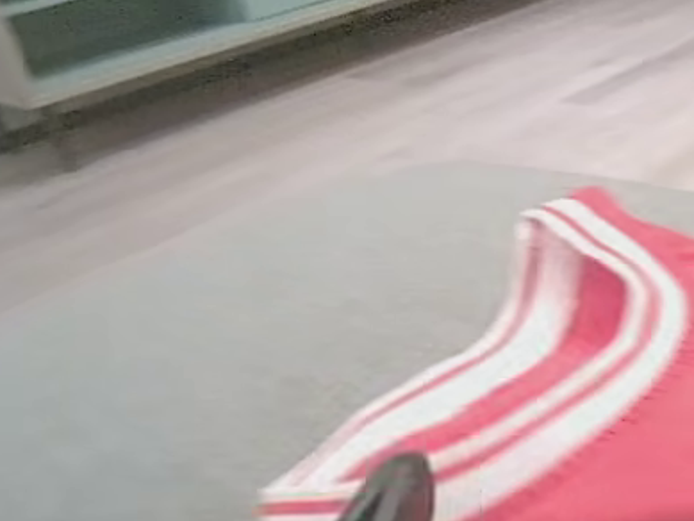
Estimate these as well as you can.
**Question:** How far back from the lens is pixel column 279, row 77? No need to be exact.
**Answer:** 266 cm.

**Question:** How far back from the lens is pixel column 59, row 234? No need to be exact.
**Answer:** 186 cm.

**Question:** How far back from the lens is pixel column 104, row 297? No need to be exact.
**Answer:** 49 cm.

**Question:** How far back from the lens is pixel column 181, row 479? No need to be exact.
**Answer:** 30 cm.

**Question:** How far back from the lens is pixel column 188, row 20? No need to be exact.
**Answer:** 239 cm.

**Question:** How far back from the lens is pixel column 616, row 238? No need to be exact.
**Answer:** 28 cm.

